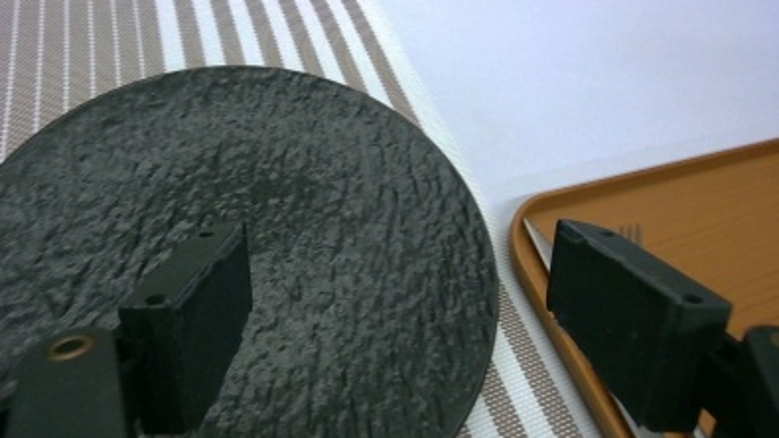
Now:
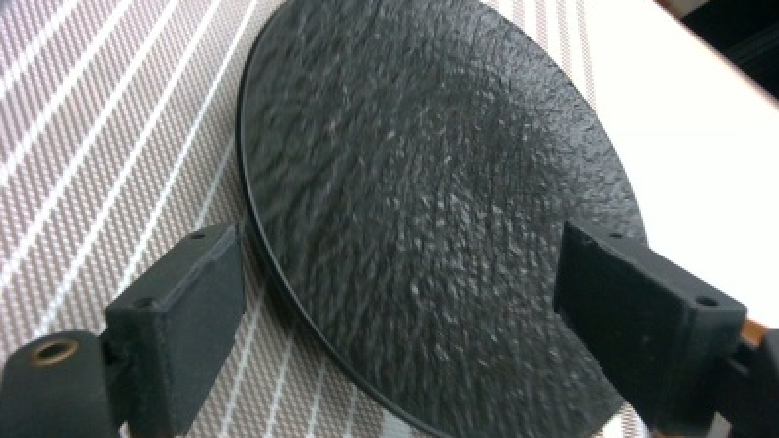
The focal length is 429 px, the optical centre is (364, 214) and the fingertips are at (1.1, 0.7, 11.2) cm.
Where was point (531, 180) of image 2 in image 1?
[321, 201]
